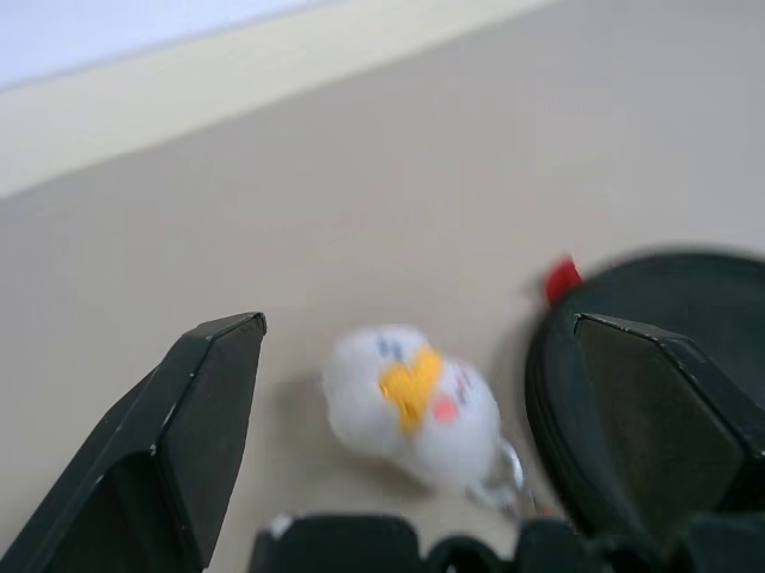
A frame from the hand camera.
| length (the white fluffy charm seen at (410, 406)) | 0.084 m |
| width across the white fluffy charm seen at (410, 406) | 0.045 m |
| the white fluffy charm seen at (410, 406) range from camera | 0.169 m |
